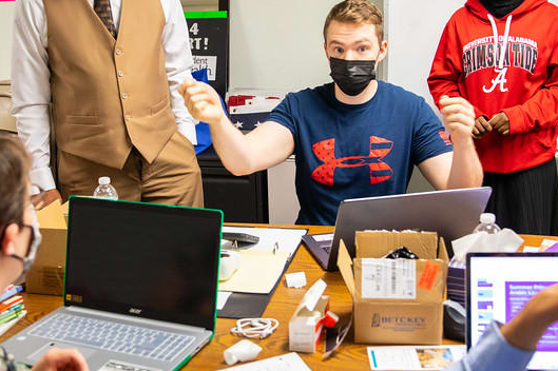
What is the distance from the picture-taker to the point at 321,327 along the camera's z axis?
3.97ft

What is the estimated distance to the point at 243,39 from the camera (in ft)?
10.5

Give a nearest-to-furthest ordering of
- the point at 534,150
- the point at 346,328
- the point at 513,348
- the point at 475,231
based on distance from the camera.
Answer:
the point at 513,348
the point at 346,328
the point at 475,231
the point at 534,150

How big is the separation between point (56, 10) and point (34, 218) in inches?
48.6

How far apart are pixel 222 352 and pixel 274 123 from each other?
3.03ft

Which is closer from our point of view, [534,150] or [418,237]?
[418,237]

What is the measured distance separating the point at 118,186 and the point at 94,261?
2.74 feet

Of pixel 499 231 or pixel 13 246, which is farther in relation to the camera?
pixel 499 231

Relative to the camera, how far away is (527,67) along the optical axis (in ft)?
7.27

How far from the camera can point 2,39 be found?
3.61 meters

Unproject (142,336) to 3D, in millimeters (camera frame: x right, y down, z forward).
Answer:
(-262, 292, 1212)

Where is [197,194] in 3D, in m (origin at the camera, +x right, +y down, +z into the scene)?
(-0.31, 0.03, 2.36)

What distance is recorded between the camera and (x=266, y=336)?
4.04 ft

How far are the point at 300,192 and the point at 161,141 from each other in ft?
1.77

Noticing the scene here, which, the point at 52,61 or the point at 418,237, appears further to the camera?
the point at 52,61

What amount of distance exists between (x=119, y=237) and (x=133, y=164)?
0.87 m

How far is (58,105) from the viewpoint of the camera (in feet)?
6.81

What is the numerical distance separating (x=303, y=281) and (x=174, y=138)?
97 cm

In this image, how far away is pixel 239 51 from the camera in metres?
3.21

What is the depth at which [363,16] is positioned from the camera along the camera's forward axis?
5.98 ft

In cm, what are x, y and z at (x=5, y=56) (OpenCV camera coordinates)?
(-160, -76, 363)

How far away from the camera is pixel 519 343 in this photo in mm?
823

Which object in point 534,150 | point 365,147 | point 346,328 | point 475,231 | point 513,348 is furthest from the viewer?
point 534,150
